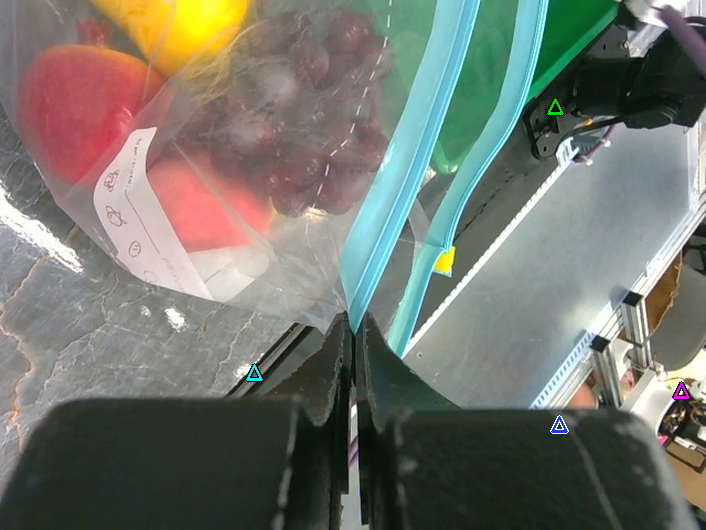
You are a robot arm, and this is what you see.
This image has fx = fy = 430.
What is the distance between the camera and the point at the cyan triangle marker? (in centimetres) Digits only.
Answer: 38.9
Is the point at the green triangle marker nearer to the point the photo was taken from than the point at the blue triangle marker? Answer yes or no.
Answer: No
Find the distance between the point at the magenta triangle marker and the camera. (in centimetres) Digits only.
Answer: 95.1
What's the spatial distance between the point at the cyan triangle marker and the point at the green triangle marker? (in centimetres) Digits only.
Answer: 43.9
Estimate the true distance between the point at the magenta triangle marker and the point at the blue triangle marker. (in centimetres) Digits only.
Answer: 118.5
